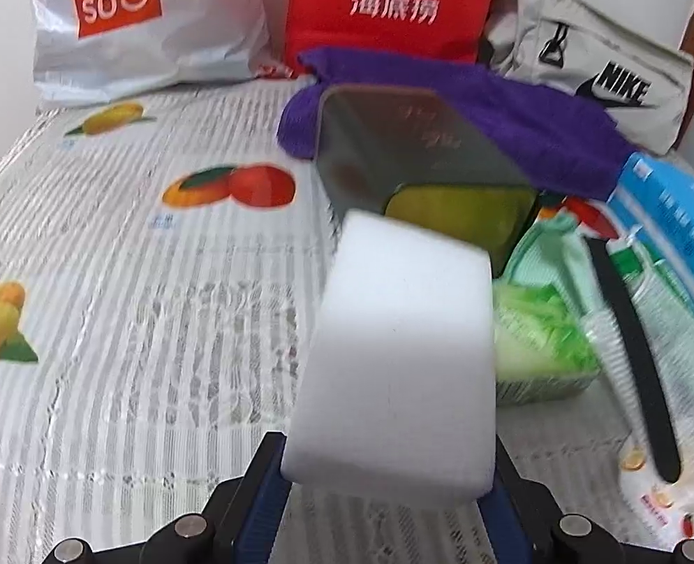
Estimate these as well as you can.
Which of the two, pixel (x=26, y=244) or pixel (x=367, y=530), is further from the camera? It would be pixel (x=26, y=244).
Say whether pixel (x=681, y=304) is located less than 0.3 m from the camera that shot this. Yes.
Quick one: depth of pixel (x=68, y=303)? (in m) Close to 0.178 m.
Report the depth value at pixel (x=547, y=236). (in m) Maybe 0.182 m.
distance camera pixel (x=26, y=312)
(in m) Roughly 0.170 m.
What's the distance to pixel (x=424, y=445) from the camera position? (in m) Estimated at 0.096 m.
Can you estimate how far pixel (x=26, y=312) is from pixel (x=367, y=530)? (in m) That's roughly 0.187 m.
